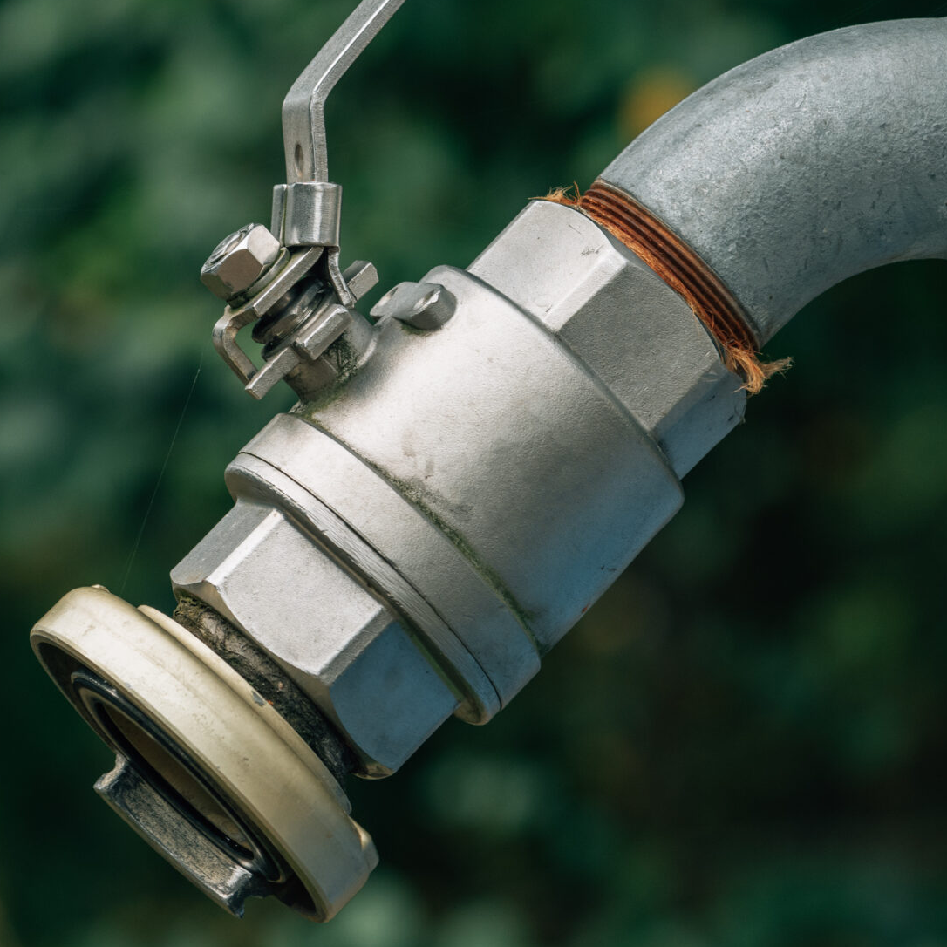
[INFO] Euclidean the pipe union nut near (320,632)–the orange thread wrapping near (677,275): 113 mm
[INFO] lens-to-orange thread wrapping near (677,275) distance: 579 mm
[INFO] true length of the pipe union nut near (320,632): 62 mm
